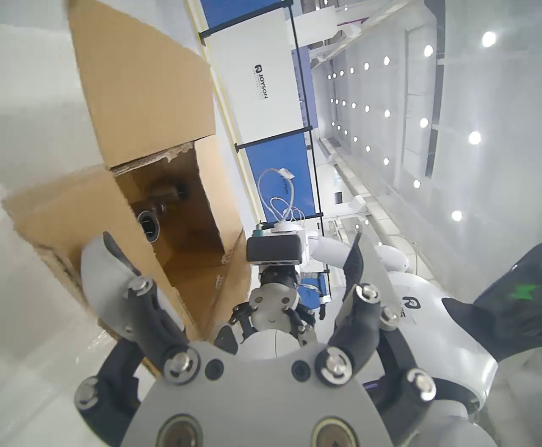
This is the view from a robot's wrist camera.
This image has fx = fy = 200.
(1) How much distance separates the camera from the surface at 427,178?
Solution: Approximately 491.4 centimetres.
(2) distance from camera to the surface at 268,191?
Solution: It's about 340.8 centimetres away.
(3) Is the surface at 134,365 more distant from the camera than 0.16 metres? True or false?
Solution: False.
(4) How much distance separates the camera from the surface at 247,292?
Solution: Somewhere near 46.8 centimetres.
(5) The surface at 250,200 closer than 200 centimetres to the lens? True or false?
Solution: False.
